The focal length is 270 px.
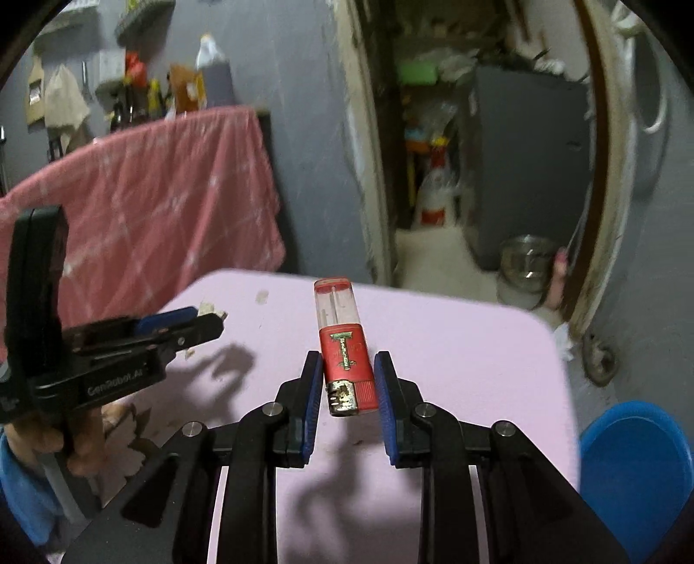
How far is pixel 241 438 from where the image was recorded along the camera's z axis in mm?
61

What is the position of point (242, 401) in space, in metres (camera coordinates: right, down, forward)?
(-0.078, 0.087, 0.182)

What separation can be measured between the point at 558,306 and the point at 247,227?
1060mm

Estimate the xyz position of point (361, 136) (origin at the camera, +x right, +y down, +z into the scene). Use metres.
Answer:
(0.042, -0.362, 0.558)

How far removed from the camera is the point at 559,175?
69.5 centimetres

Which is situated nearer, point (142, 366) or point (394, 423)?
point (394, 423)

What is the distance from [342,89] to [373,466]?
675 mm

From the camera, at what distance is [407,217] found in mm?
1473

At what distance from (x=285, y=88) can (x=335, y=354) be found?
2.208ft

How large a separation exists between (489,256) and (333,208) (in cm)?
71.5

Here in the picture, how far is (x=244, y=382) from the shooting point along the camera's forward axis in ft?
0.65

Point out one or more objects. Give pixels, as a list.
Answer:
- scrap (213,308)
- blue round container (636,464)

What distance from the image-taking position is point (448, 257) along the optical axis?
3.973ft

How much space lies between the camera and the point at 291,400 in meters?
0.08

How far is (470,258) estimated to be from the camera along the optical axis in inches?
46.19

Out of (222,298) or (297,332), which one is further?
(222,298)

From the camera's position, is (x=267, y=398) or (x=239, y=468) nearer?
(x=239, y=468)

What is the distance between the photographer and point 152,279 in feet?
1.08
